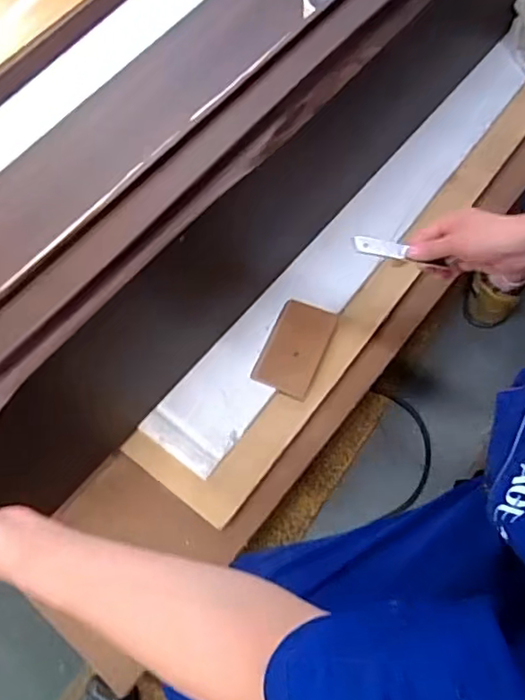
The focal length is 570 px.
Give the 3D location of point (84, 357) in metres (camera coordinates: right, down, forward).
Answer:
(-0.232, 0.010, 0.744)

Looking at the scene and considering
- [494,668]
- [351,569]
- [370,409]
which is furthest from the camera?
[370,409]

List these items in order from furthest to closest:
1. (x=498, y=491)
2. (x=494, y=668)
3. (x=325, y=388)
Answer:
(x=325, y=388)
(x=498, y=491)
(x=494, y=668)

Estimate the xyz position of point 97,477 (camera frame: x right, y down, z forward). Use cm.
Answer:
(-21.5, 16.7, 74.4)

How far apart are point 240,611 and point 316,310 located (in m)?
0.493

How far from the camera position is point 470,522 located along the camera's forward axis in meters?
0.480

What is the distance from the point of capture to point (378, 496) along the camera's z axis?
91.2 centimetres

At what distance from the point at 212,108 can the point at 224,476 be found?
17.19 inches

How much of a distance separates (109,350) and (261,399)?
0.700ft

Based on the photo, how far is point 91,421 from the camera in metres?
0.750

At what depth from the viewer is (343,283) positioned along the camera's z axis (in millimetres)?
838

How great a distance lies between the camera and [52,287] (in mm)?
507

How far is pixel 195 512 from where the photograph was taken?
74.3cm

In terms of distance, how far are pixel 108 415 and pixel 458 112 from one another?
0.772 metres

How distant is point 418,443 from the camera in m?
0.947

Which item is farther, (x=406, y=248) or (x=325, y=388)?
(x=325, y=388)

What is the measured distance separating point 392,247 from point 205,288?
0.974ft

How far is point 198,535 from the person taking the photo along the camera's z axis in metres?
0.729

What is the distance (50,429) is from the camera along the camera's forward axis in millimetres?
723

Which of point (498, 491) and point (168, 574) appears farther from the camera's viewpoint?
point (168, 574)

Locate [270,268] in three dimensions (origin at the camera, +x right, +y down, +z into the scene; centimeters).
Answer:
(1.2, -12.4, 87.6)

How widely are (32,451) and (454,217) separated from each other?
564 millimetres
